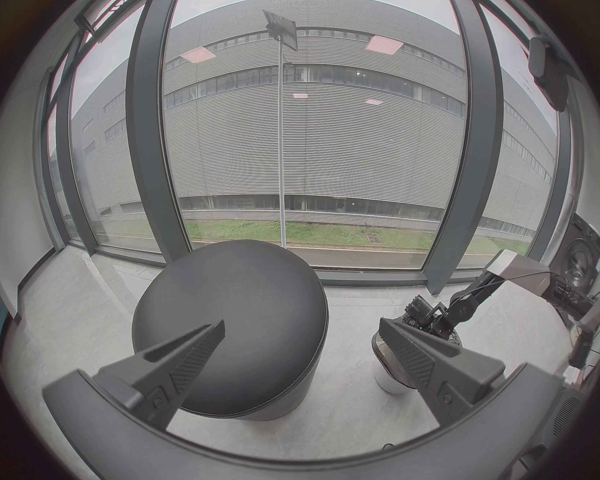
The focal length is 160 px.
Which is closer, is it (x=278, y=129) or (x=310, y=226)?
(x=278, y=129)

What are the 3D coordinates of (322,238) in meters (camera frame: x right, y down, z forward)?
(0.111, -0.009, 0.780)

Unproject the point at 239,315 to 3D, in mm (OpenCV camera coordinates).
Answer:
(-77, 96, 188)

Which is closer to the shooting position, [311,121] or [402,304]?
[311,121]

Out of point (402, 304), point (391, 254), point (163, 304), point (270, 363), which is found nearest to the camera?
point (270, 363)

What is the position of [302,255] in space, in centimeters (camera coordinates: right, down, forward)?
(1.2, 8.0, 84.4)

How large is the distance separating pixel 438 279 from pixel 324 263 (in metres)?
0.63

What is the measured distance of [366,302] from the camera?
2.365 ft

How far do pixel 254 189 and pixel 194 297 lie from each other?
56.1 cm

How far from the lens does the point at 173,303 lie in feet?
0.63

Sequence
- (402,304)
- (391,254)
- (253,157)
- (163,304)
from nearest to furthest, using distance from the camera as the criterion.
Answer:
1. (163,304)
2. (253,157)
3. (402,304)
4. (391,254)

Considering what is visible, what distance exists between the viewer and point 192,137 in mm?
552

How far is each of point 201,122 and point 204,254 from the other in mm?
615

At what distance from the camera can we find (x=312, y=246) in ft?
2.65

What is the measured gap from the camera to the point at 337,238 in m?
0.78

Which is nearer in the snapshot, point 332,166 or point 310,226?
point 332,166

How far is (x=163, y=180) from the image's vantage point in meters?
0.59

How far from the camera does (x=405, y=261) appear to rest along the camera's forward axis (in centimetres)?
82.1

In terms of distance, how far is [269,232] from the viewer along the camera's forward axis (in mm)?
779

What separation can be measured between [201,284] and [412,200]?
2.732ft

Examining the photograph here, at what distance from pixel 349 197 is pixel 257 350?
2.141 ft

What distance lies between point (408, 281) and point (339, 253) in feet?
1.41

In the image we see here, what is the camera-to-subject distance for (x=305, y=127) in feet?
1.76
